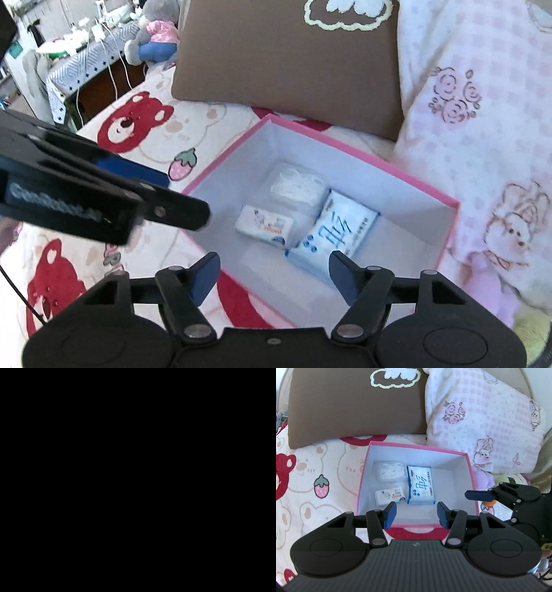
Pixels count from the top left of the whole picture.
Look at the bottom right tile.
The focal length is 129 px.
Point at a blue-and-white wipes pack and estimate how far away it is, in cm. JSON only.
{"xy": [420, 486], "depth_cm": 38.3}
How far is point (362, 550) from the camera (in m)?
0.051
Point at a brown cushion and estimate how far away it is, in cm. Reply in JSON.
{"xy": [354, 407], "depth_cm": 34.1}
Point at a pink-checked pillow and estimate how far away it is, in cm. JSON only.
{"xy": [483, 425], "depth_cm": 36.4}
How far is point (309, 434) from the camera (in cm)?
34.1
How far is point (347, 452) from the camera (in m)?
0.403
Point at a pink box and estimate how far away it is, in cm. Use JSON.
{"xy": [470, 475], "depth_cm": 34.3}
